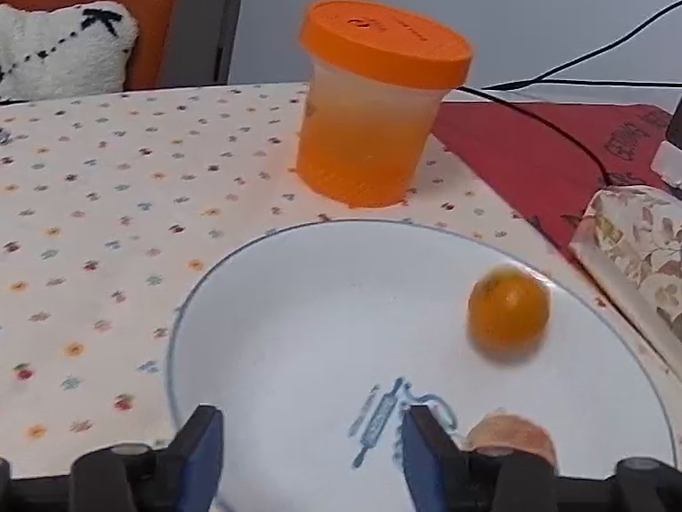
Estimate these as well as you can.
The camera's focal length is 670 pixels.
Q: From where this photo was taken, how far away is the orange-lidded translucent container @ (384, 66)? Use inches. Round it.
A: Around 14 in
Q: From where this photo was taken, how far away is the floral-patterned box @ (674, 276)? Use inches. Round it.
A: Around 14 in
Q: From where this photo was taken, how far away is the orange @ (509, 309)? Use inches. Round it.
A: Around 12 in
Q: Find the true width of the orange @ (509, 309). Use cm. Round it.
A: Around 4 cm
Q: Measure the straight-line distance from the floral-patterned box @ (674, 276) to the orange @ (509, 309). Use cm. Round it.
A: Around 13 cm
